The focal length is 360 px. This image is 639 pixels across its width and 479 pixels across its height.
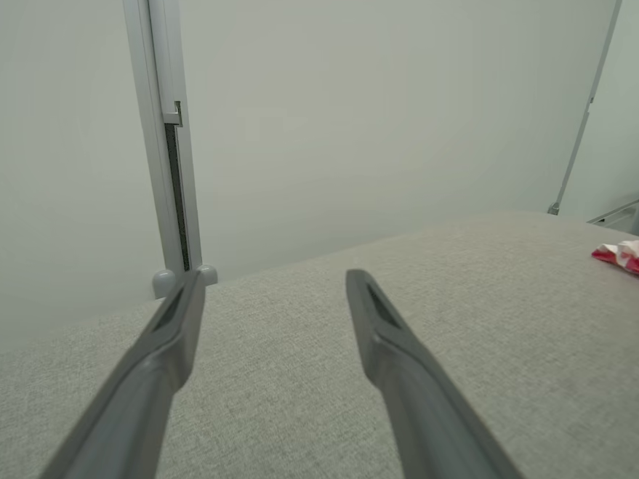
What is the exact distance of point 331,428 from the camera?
0.176m

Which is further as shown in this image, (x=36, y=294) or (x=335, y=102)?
(x=335, y=102)

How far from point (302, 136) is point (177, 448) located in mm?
542

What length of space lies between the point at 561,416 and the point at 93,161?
0.560 meters

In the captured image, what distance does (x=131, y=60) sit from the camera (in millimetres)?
456

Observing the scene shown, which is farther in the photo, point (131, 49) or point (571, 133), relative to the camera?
point (571, 133)

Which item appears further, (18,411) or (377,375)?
(18,411)

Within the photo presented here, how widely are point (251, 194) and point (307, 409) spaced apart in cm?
47.0

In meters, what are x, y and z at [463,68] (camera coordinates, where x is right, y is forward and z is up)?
(0.297, 0.772, 0.353)

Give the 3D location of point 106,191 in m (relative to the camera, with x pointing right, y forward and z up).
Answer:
(-0.309, 0.490, 0.071)

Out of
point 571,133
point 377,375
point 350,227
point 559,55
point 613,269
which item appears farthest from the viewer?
point 571,133

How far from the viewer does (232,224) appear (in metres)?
0.610

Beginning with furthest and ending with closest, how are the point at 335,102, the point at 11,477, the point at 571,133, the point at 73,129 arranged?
the point at 571,133, the point at 335,102, the point at 73,129, the point at 11,477

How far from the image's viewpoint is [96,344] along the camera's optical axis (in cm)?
23.1

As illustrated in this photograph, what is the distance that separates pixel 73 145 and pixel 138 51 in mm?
153

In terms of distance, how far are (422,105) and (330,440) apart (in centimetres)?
71.7

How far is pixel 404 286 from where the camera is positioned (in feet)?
1.049

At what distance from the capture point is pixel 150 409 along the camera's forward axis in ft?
0.206

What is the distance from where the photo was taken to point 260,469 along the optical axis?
0.153 meters

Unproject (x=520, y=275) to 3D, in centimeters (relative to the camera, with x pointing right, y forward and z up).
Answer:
(19.3, 35.7, -3.5)

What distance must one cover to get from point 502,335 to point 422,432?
0.743 feet

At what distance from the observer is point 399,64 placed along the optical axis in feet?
2.236

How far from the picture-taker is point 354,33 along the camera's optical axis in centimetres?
60.8
